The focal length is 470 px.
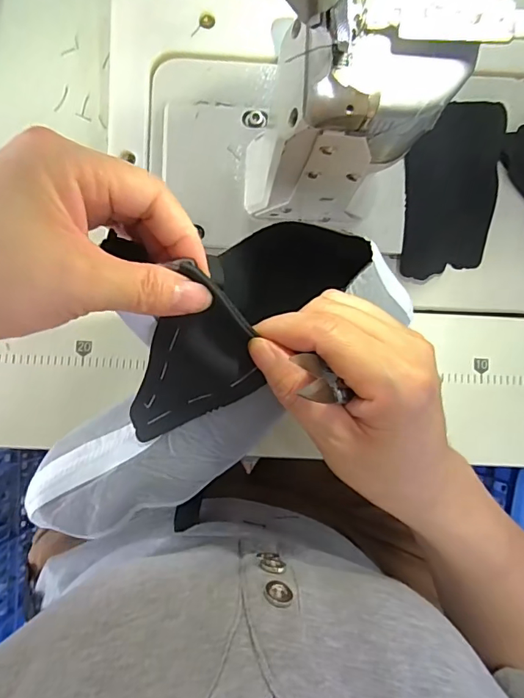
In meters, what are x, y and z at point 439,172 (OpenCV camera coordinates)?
(0.130, -0.129, 0.346)

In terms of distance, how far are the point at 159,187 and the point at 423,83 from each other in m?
0.110

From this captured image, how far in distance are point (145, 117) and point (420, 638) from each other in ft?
1.203

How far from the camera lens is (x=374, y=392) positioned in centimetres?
19.7

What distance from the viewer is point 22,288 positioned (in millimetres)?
156

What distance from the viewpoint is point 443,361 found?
36.9 cm

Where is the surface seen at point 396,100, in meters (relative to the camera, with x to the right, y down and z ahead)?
(0.052, -0.096, 0.182)

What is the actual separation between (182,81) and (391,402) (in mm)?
292

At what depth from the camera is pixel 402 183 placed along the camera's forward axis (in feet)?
1.140

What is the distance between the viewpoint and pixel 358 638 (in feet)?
0.652

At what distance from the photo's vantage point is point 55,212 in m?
0.169

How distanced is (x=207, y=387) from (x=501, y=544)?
0.171m

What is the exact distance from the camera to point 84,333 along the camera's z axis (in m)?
0.350

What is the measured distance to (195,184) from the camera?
1.136ft

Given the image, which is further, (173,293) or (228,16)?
(228,16)

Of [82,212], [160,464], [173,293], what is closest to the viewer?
[82,212]

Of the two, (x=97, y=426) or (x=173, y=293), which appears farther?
(x=97, y=426)

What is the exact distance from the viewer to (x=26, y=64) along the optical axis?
0.372 m

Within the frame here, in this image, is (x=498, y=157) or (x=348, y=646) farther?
(x=498, y=157)

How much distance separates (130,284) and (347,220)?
0.208 m

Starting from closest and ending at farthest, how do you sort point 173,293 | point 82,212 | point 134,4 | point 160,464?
point 82,212 < point 173,293 < point 160,464 < point 134,4

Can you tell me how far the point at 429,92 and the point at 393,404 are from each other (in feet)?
0.402

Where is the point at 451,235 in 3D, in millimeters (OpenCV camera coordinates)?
(142, -86, 355)
